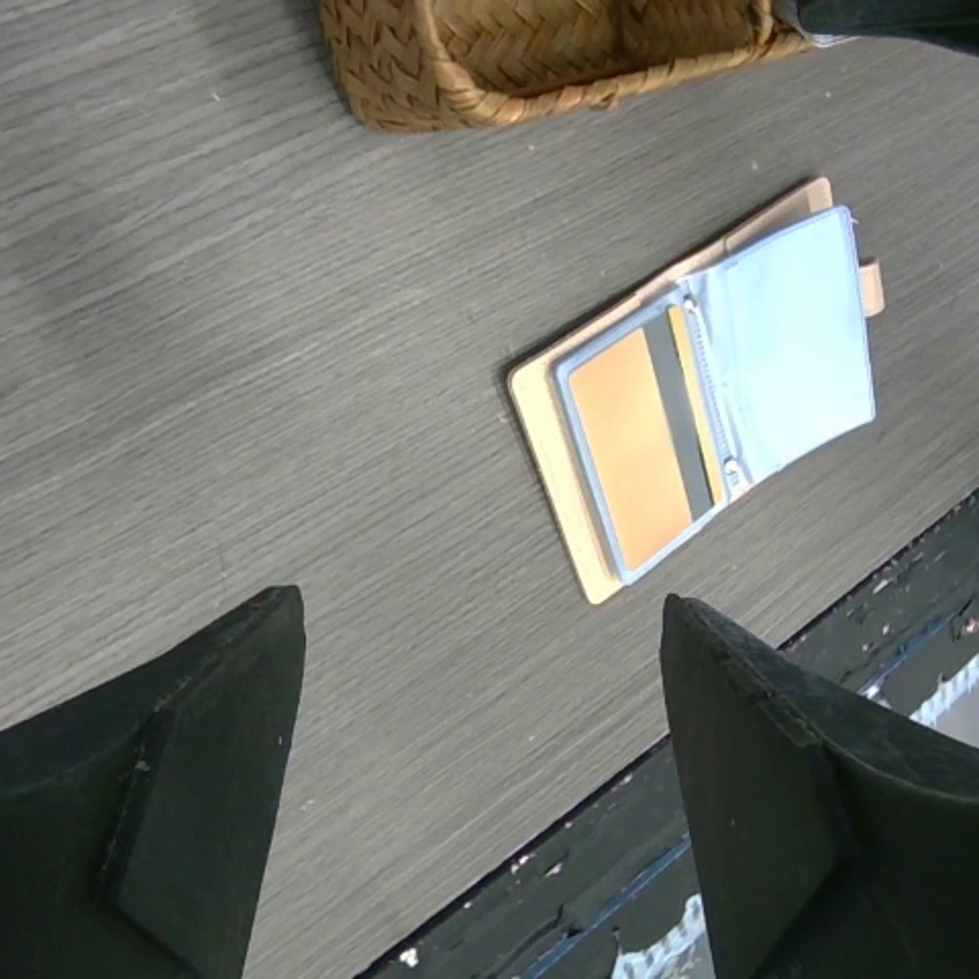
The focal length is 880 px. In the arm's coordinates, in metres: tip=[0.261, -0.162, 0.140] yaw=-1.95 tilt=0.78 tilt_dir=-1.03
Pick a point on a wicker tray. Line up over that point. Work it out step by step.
Wicker tray: at (447, 62)
Going straight down, the gripper lands at: (253, 449)
Error right in the picture ~ 0.033 m
Error up in the picture ~ 0.096 m
Picture right, in the arm's axes = (cos(yaw), sin(yaw)) = (cos(-1.95), sin(-1.95)) = (-0.370, -0.929)
Picture up, in the arm's axes = (-sin(yaw), cos(yaw)) = (0.929, -0.370)
Move = error right * picture right + error up * picture up = 0.033 * (-0.370, -0.929) + 0.096 * (0.929, -0.370) = (0.077, -0.066) m
New position = tip + move = (0.261, -0.162) + (0.077, -0.066) = (0.338, -0.228) m
Length of the move = sqrt(0.077**2 + (-0.066)**2) = 0.101 m
Lined up before the move (within 0.02 m)? 0.101 >= 0.02, so no
